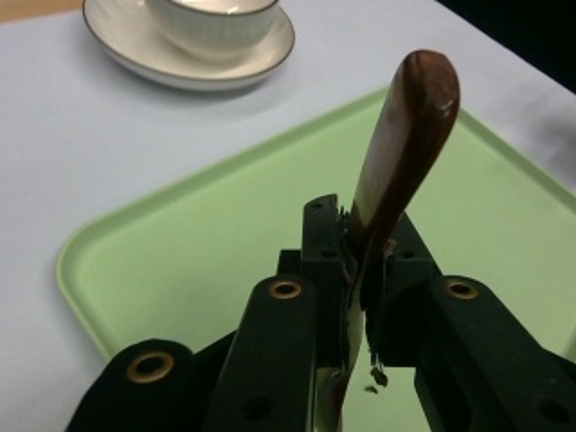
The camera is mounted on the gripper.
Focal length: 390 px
Q1. For this photo, is the spoon @ (404, 135) or pixel (224, 180) closer to the camera?
[A] pixel (224, 180) [B] the spoon @ (404, 135)
A1. B

Q2. What's nearer the camera in this picture, the tray @ (202, 243) or pixel (317, 159)?
[A] the tray @ (202, 243) [B] pixel (317, 159)
A2. A

Q3. How much distance separates the camera from pixel (422, 159)?
[A] 0.062 m [B] 0.137 m
A3. A

Q4. Hey, which is nearer the camera, pixel (472, 243) or pixel (497, 65)?
[A] pixel (497, 65) [B] pixel (472, 243)
A4. B

Q5. what's the real distance pixel (76, 184) to the tray @ (202, 243)
[A] 0.031 m [B] 0.096 m [C] 0.017 m [D] 0.054 m
A5. B

Q6. how far between the spoon @ (404, 135) and pixel (224, 180)
[A] 1.342 m [B] 0.423 m [C] 0.238 m [D] 0.754 m
A6. C

Q7. Which is further off, pixel (76, 184) or pixel (391, 353)?
[A] pixel (391, 353) [B] pixel (76, 184)
A7. B

Q8. need distance pixel (391, 353) to pixel (497, 65)
[A] 0.530 m [B] 0.333 m
A8. A

